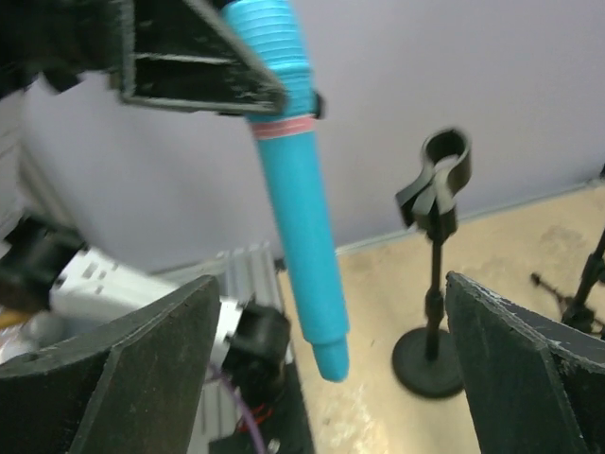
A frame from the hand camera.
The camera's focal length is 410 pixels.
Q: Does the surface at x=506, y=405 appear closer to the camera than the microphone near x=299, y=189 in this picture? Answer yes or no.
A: Yes
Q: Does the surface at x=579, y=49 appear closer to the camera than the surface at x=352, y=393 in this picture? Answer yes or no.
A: No
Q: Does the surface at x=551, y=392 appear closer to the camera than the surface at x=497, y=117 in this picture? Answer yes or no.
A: Yes
